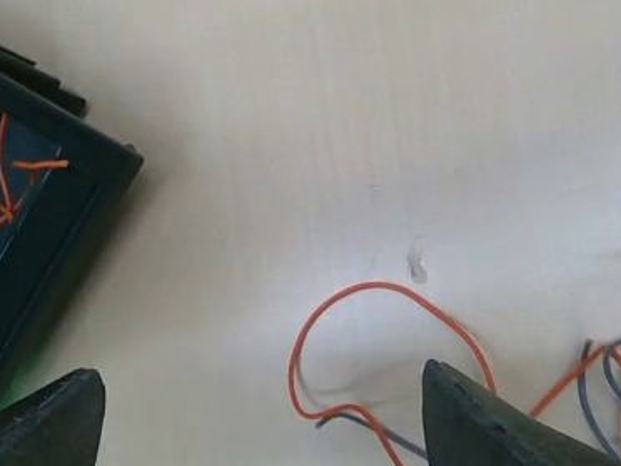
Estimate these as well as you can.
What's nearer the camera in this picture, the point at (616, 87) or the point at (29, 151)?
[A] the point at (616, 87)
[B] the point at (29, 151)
A
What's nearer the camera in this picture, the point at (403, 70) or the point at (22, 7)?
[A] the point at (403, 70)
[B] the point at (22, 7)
A
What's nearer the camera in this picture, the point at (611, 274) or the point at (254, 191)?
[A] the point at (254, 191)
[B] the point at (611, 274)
B
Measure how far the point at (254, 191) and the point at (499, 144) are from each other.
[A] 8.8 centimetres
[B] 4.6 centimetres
A
